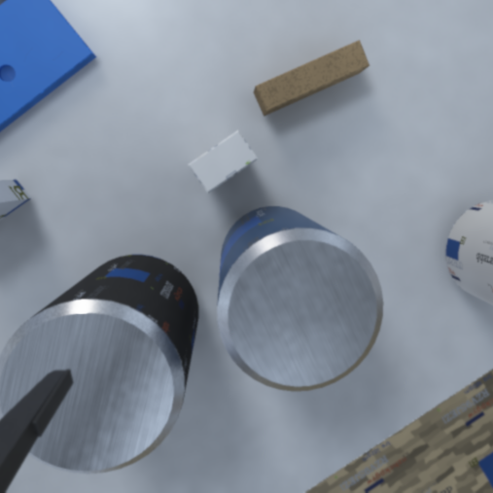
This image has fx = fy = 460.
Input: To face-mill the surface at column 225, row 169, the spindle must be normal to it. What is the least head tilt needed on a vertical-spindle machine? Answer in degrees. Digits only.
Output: 0
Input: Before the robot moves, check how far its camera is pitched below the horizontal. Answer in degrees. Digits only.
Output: 80
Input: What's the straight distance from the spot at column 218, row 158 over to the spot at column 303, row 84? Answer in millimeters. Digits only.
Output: 82
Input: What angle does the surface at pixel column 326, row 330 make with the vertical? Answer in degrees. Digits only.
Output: 90
